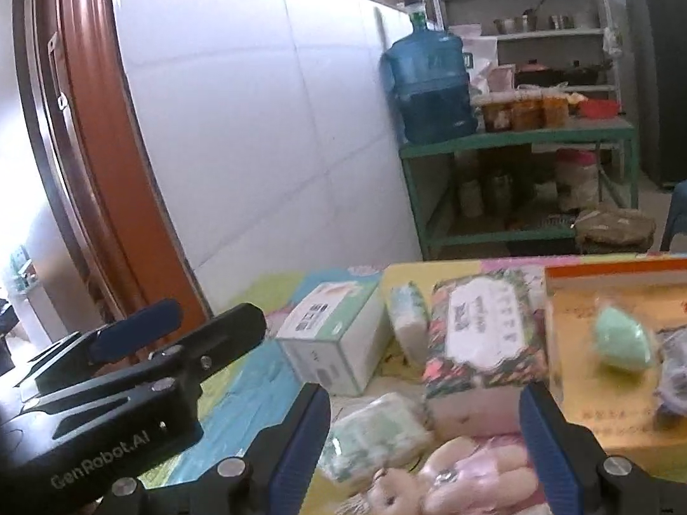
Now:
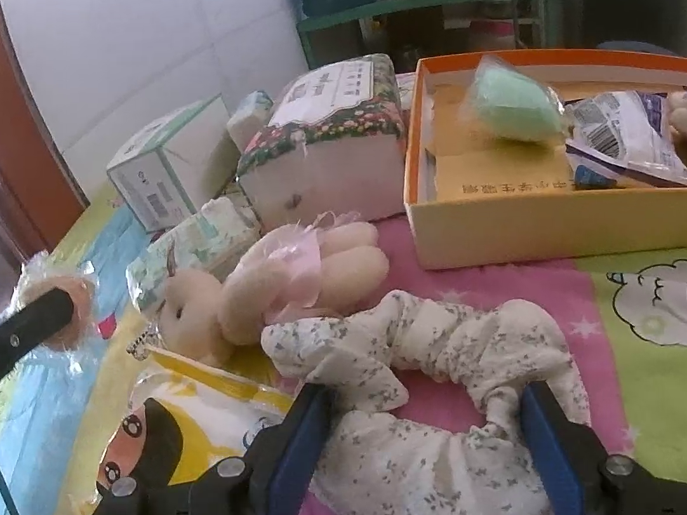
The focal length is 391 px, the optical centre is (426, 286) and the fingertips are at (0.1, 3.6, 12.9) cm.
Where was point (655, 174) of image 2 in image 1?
out of view
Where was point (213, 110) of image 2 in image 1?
[374, 300]
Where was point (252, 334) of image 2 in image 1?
out of view
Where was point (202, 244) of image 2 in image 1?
[388, 438]
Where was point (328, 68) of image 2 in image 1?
[476, 285]
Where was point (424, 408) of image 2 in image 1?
out of view
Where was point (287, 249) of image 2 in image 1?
[477, 472]
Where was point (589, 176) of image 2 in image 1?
[667, 411]
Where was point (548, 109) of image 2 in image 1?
[645, 353]
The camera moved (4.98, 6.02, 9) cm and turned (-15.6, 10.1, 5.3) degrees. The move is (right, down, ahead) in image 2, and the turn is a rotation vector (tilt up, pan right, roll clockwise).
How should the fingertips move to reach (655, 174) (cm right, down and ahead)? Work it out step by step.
In image 1: out of view, so can't triangulate
Depth: about 15.2 cm
Right of the camera: about 10.5 cm
Down from the camera: about -5.1 cm
From the fingertips = (right, down, depth) - fingertips = (10.5, -5.1, 15.2) - (0.1, 3.6, 12.9) = (10.4, -8.7, 2.3) cm
Between the fingers? no
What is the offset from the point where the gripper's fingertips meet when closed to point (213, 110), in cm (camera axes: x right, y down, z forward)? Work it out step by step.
In image 1: (374, 300)
Lens distortion: too large to triangulate
Depth: about 24.4 cm
Right of the camera: about -16.3 cm
Down from the camera: about -13.5 cm
From the fingertips = (right, down, depth) - fingertips = (-16.3, -13.5, 24.4) - (0.1, 3.6, 12.9) = (-16.4, -17.1, 11.5) cm
Between the fingers? no
